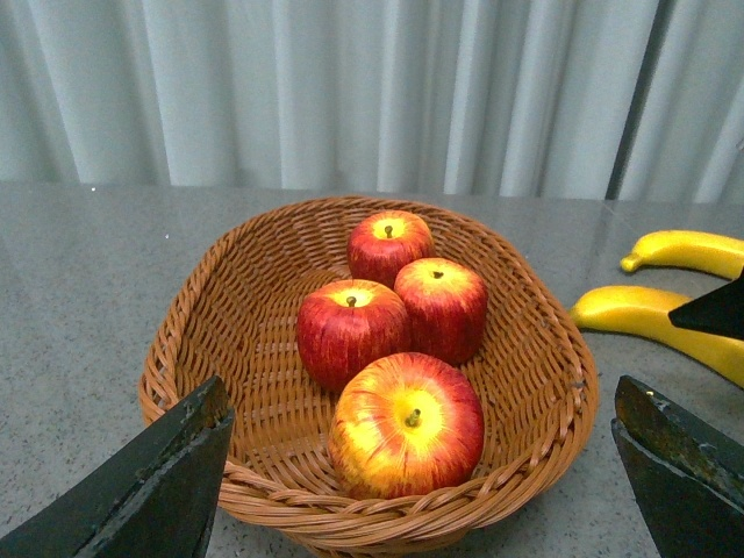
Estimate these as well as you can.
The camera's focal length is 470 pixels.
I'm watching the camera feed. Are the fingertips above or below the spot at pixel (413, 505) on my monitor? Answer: Above
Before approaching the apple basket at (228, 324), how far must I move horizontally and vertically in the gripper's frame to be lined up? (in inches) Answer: 4.3 left / 4.6 down
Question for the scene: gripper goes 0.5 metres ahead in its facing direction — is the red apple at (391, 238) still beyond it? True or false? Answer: False
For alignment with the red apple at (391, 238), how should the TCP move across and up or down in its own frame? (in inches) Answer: 0.3 right / 3.0 down
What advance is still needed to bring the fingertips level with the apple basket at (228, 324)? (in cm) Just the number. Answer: 18.9
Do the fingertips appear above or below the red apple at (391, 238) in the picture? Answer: Below
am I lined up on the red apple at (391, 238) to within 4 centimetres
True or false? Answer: False
